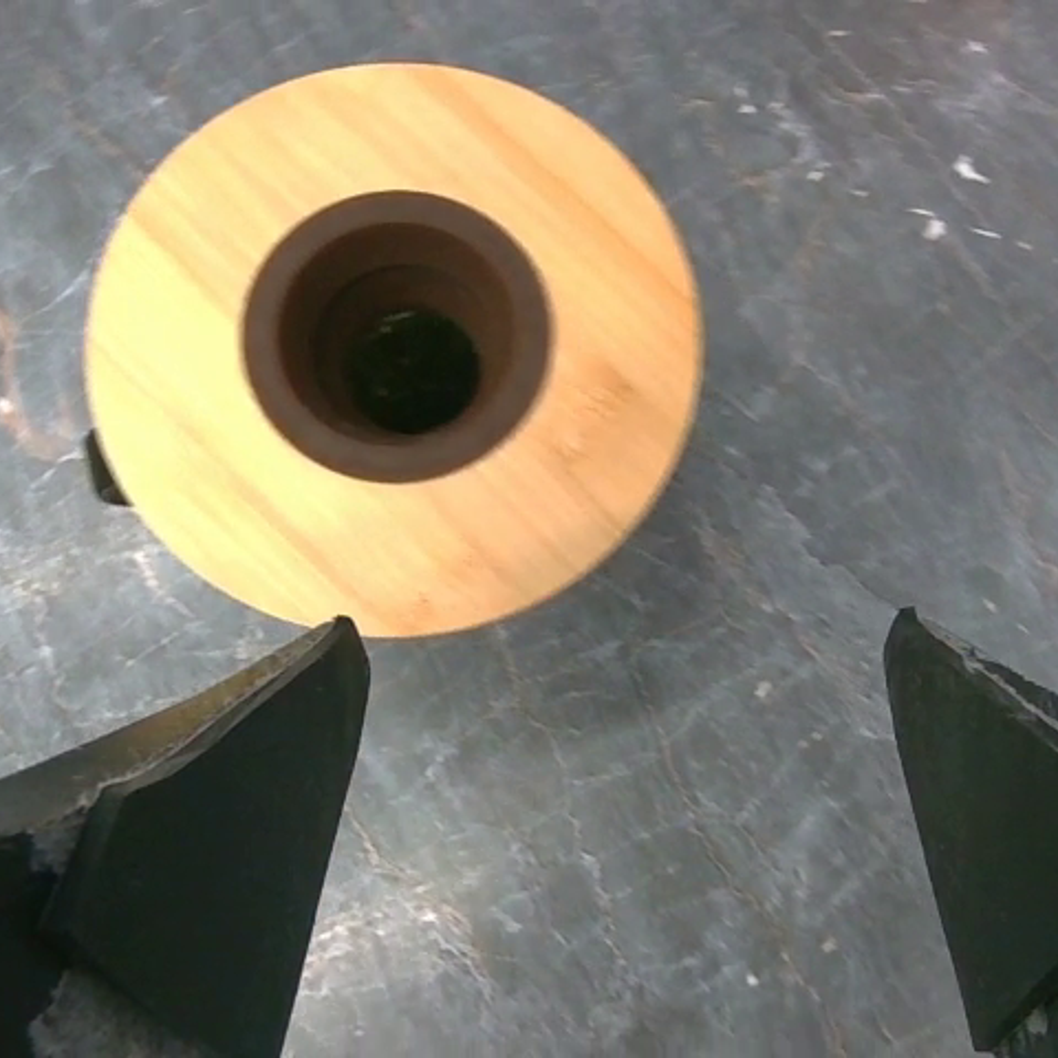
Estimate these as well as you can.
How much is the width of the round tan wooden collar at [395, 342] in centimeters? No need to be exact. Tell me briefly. The physical width of the round tan wooden collar at [395, 342] comes out to 12 centimeters.
